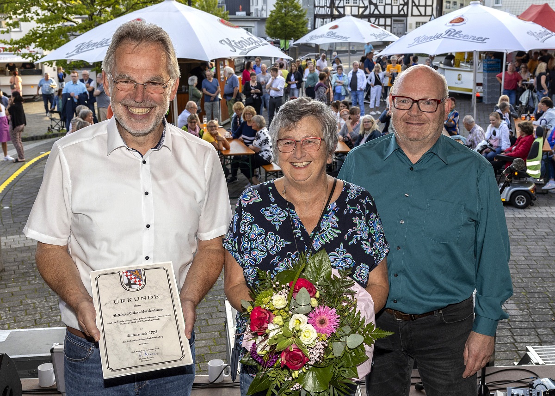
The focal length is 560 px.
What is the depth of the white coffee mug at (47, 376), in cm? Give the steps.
Edges: (46, 362), (46, 387)
Real size ≈ 18.1 cm
Size in pixels = 387 - 362 = 25 px
Distance = focal length × real size / size in pixels = 560 × 18.1 / 25 = 405.4 cm
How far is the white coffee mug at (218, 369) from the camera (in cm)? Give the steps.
Edges: (218, 359), (218, 383)
Real size ≈ 18.0 cm
Size in pixels = 383 - 359 = 24 px
Distance = focal length × real size / size in pixels = 560 × 18.0 / 24 = 420.0 cm
